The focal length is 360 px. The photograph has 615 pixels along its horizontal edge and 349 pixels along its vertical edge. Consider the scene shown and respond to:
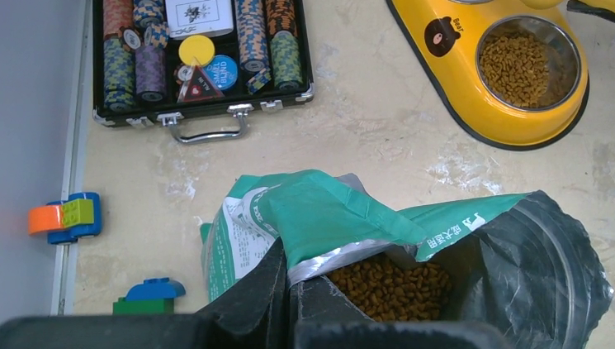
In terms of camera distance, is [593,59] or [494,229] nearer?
[494,229]

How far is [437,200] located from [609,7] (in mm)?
273

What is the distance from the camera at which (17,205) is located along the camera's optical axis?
17.88 inches

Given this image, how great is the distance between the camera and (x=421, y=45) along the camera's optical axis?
20.15 inches

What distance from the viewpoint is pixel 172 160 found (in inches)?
19.75

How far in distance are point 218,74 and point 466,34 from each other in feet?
1.129

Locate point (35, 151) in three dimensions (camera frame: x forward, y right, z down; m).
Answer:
(0.489, -0.374, -0.031)

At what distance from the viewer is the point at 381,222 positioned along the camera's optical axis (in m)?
0.138

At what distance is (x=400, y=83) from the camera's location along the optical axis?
1.685 ft

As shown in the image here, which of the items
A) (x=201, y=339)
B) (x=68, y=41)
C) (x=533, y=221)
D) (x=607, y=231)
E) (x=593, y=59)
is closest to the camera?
(x=201, y=339)

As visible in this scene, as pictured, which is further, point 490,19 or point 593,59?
point 593,59

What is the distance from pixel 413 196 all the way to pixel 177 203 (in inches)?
12.71

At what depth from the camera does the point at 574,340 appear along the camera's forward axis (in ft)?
0.449

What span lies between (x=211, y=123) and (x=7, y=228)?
0.282 meters

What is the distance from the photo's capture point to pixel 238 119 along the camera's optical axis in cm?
48.1

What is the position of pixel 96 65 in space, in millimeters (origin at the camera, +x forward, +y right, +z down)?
(492, -291, -149)

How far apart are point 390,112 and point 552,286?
387mm

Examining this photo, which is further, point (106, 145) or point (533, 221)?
point (106, 145)

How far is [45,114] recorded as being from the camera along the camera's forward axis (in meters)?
0.512

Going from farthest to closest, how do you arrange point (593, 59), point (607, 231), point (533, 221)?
point (593, 59)
point (607, 231)
point (533, 221)

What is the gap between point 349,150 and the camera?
0.495m

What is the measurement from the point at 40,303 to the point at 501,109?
66.1 centimetres

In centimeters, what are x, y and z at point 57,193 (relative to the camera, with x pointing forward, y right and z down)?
(50.5, -35.7, 2.8)
